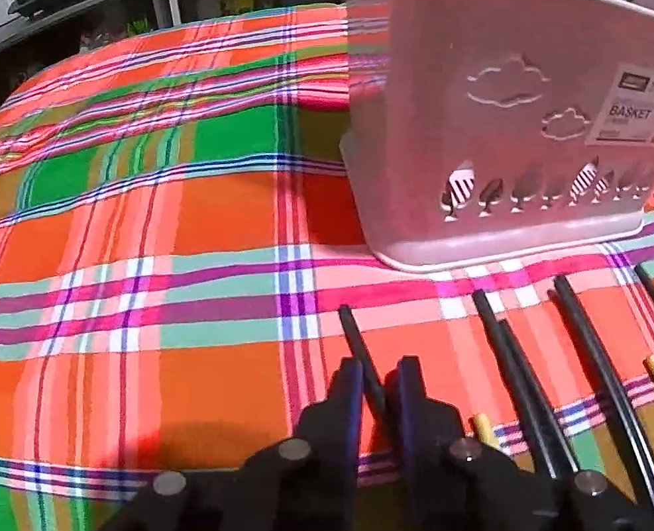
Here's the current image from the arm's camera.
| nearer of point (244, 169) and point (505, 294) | point (505, 294) |
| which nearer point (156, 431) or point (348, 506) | point (348, 506) |
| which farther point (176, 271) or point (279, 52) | point (279, 52) |
